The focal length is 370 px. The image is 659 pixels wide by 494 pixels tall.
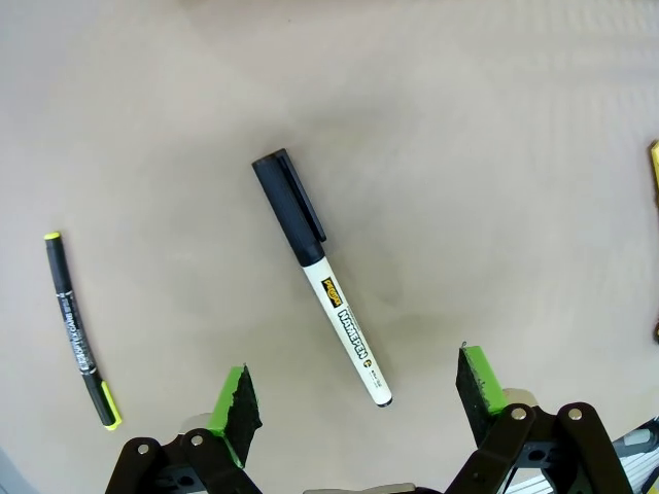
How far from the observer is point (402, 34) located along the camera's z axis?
143 millimetres

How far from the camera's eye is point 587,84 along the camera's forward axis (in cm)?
14.6

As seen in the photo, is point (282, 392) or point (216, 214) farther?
point (282, 392)

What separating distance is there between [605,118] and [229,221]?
204mm

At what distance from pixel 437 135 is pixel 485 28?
0.199 ft

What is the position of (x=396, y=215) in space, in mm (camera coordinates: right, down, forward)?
(28, -23, 169)

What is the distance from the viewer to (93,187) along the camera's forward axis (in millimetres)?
163

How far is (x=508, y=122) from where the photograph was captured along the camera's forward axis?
0.155 metres

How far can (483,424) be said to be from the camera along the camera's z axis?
103 millimetres

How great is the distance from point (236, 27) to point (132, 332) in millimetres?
170

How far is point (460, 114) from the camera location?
0.154 meters

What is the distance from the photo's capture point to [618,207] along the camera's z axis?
0.166 m

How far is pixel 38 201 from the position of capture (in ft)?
0.540

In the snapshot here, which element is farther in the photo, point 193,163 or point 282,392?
point 282,392

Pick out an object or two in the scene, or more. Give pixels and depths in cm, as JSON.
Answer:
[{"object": "counter", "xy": [494, 154], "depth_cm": 16.0}, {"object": "white marker", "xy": [326, 283], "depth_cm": 17.1}]

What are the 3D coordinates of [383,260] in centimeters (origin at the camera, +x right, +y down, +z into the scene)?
(2.3, -0.2, 17.6)

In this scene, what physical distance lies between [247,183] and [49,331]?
0.170 m
